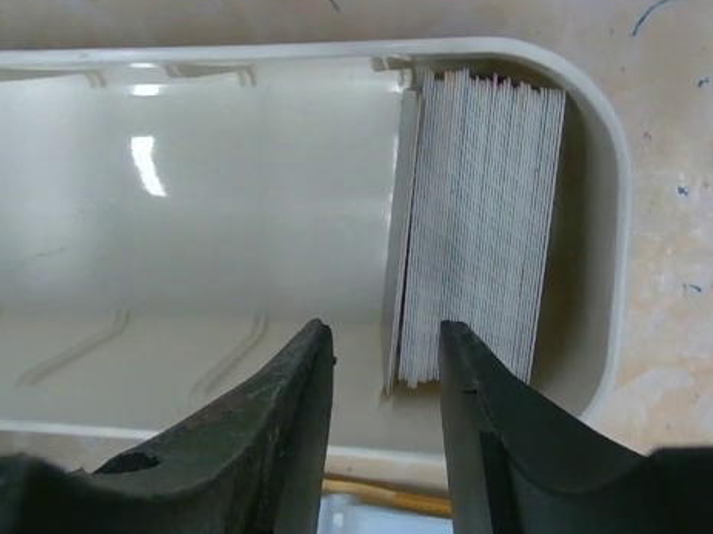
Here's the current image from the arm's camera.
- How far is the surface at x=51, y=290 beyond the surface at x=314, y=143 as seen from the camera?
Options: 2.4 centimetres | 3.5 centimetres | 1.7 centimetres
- 3.5 centimetres
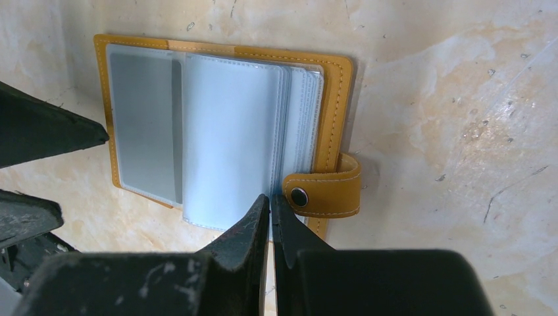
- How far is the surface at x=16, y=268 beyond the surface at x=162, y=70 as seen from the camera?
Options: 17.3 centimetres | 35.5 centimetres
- 17.3 centimetres
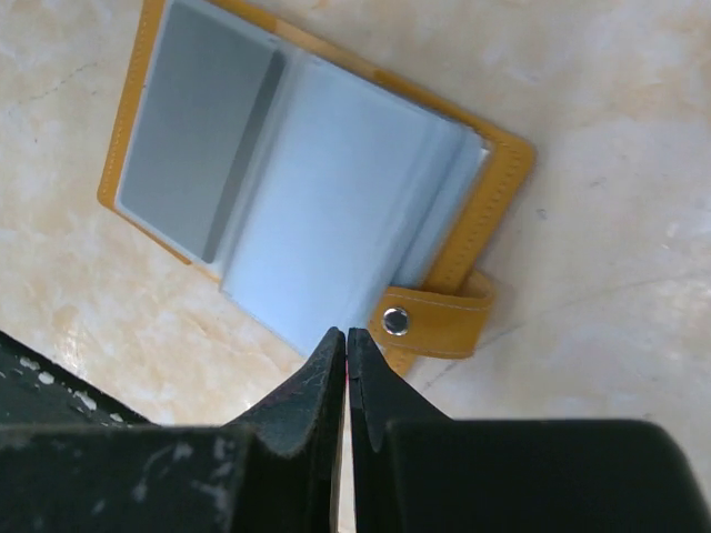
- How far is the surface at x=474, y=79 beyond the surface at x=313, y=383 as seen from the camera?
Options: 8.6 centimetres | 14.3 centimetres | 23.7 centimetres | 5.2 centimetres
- 5.2 centimetres
